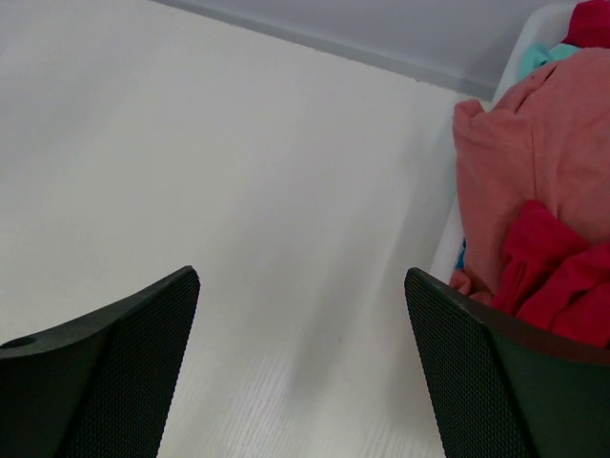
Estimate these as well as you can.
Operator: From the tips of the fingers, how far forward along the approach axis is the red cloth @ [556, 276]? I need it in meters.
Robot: 0.018 meters
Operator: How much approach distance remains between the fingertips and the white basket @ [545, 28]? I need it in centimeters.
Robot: 25.9 centimeters
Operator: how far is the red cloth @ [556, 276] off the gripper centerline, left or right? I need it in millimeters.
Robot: 127 millimeters to the right
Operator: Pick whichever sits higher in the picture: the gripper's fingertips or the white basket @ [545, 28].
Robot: The white basket @ [545, 28]
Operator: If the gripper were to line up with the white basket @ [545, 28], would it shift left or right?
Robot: Right
